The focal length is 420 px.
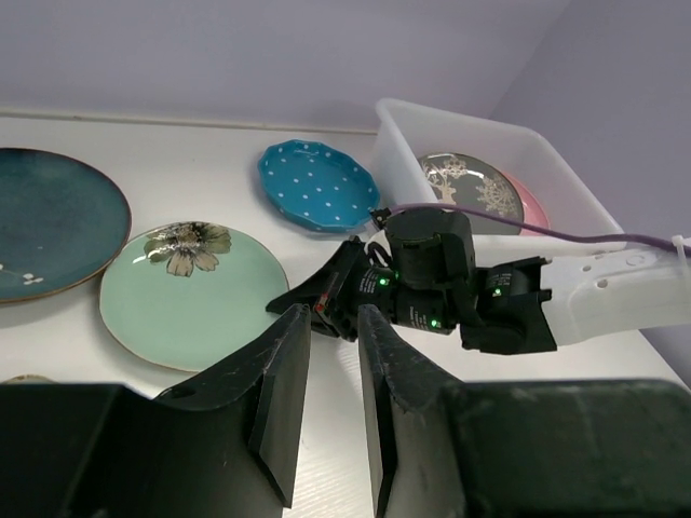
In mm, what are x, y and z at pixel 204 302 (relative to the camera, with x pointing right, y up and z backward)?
(-160, -42, -470)

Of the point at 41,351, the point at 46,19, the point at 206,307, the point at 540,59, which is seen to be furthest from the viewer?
the point at 540,59

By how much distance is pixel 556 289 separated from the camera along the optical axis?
33.1 centimetres

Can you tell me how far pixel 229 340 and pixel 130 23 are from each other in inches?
17.21

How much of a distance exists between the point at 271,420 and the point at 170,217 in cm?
50.3

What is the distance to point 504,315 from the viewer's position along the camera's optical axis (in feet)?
1.142

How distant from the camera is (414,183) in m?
0.570

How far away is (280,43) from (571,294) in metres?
0.564

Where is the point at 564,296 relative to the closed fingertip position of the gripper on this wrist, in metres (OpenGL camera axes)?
(0.173, -0.008, -0.176)

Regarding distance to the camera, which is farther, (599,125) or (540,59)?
(540,59)

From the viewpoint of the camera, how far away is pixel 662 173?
713 millimetres

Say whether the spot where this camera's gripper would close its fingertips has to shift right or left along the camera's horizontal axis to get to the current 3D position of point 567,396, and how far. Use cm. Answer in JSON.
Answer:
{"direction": "right", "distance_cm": 2.3}

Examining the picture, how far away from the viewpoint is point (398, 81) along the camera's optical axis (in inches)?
31.79

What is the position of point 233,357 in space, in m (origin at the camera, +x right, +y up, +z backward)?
(-0.026, -0.021, -0.096)

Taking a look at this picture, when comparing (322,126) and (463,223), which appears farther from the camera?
(322,126)

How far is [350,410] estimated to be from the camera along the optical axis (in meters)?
0.454

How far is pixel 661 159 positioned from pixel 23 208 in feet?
3.046

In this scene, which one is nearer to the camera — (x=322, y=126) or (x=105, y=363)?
(x=105, y=363)

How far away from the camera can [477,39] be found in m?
0.798

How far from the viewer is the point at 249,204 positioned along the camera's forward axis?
1.962 ft

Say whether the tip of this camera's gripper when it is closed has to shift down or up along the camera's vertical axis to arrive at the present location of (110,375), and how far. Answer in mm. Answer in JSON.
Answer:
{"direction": "down", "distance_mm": 86}

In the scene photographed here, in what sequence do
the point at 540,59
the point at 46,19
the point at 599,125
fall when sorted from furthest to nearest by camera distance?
1. the point at 540,59
2. the point at 599,125
3. the point at 46,19

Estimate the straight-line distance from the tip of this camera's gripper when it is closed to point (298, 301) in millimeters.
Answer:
319

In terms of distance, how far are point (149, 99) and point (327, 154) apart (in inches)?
11.28

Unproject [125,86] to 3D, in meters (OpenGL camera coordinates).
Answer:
(-0.324, 0.259, -0.608)

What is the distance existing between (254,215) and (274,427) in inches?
20.58

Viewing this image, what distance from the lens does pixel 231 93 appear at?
0.685m
